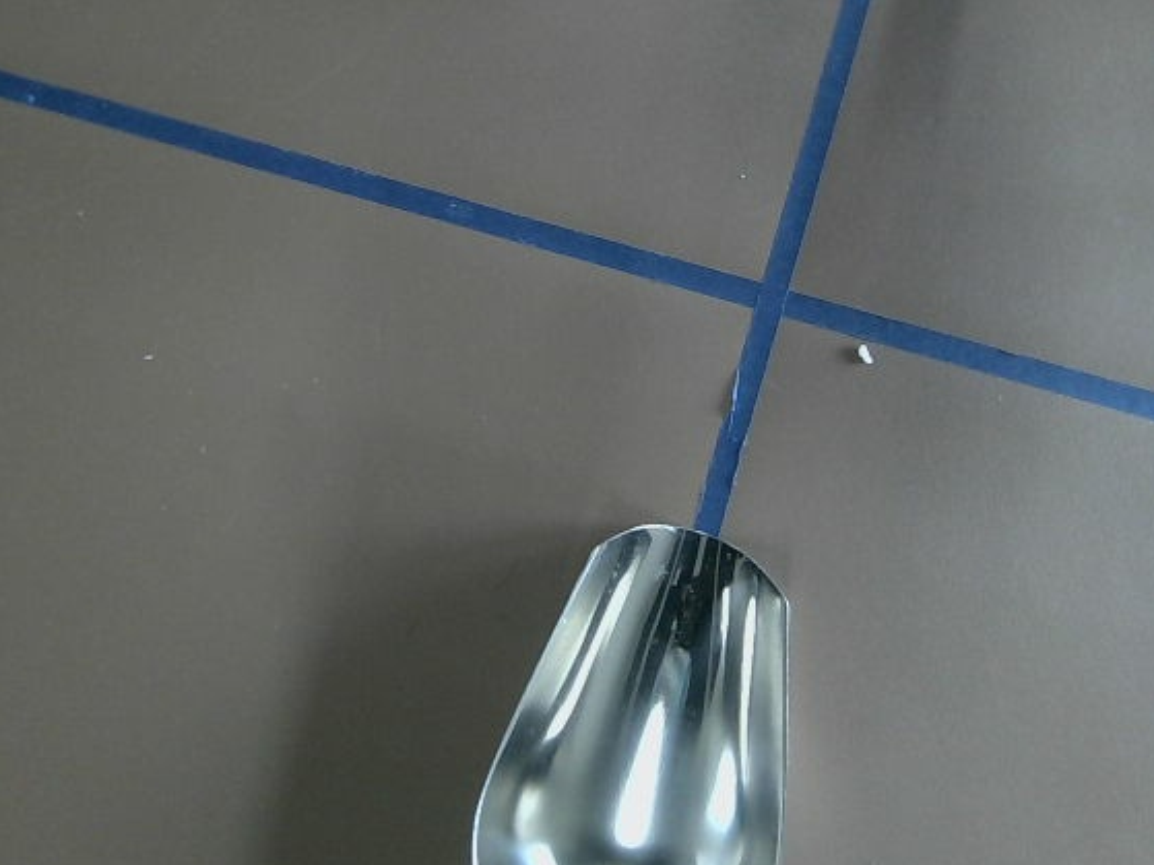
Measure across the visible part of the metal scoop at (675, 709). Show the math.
Real span ≈ 9.1 cm
Opposite edges: (519, 707), (785, 711)
Apparent span = √((785 - 519)² + (711 - 707)²) = 266 px
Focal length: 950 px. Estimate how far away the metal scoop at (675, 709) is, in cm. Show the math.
Depth = focal length · real span / apparent span = 950 · 9.1 / 266 = 32.5 cm
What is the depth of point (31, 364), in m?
0.35
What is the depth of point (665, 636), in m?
0.33
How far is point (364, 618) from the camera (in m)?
0.34
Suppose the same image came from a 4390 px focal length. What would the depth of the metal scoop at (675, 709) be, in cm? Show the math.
Depth = focal length · real span / apparent span = 4390 · 9.1 / 266 = 150.2 cm
